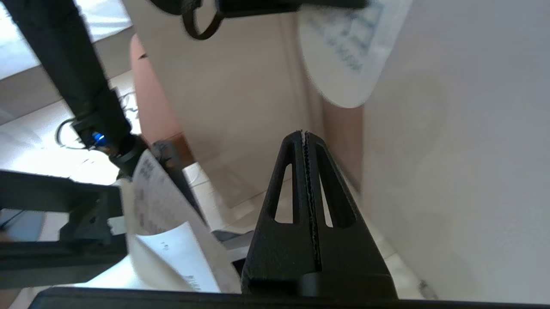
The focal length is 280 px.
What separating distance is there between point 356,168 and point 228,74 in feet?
1.792

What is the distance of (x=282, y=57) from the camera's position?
2.687ft

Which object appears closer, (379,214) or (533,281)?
(533,281)

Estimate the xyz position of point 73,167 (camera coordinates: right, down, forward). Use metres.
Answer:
(-1.089, 0.072, 1.471)

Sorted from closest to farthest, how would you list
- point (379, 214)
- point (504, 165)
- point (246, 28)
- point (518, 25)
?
point (518, 25) → point (504, 165) → point (246, 28) → point (379, 214)

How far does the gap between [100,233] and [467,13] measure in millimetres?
460

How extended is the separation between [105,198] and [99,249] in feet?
0.194

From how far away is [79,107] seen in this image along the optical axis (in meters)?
0.445

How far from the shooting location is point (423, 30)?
0.386m

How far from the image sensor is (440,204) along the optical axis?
54.5 cm

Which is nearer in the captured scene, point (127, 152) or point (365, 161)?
point (127, 152)

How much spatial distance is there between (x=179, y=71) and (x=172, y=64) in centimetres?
2.3

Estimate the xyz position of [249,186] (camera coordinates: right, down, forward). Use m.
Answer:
(-0.111, 0.130, 1.115)

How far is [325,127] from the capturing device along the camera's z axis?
112.5 cm

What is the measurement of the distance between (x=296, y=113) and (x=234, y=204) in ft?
1.500

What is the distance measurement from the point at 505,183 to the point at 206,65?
2.228ft

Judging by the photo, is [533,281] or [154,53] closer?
[533,281]

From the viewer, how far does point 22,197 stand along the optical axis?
0.854 ft

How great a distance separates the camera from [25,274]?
0.726 ft

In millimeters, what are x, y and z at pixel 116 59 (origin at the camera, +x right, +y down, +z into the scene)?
(-986, -583, 1695)

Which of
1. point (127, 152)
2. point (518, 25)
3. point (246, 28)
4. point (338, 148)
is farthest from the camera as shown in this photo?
point (338, 148)

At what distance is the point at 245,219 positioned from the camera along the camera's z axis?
109.4cm

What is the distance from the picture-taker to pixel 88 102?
440 mm
